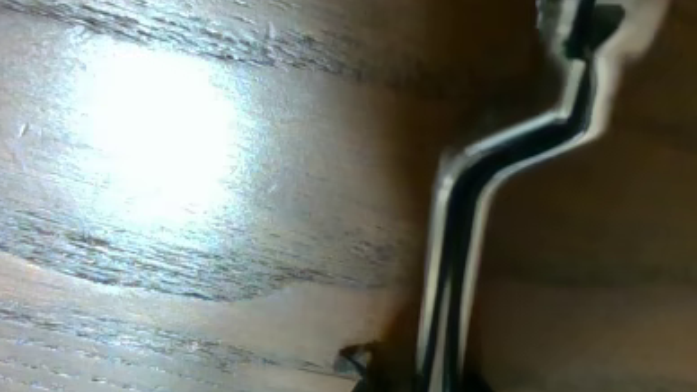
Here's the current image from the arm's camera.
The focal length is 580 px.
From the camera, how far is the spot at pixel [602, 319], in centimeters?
Looks like 8.0 cm.
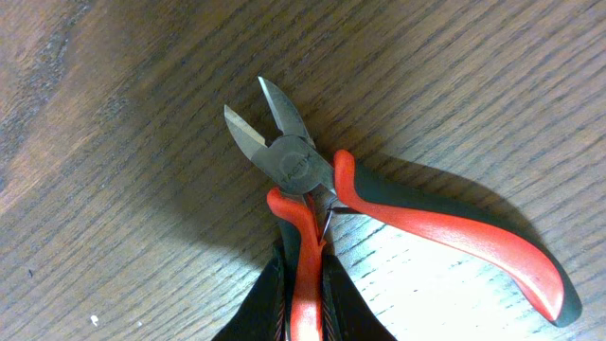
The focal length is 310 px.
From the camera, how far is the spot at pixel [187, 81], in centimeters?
Looks like 7.9 cm.
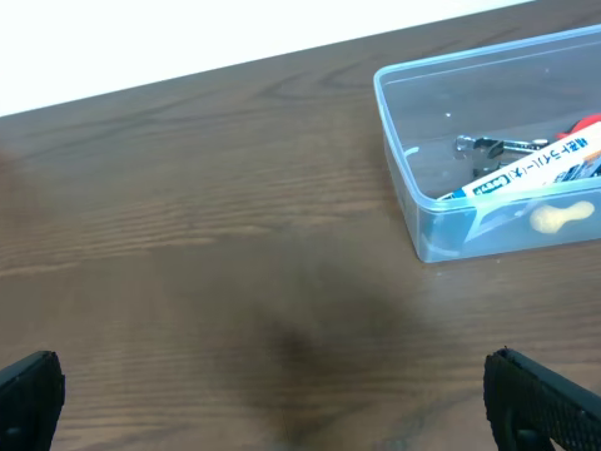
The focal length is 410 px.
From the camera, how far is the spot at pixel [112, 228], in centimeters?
Looks like 47.1 cm.
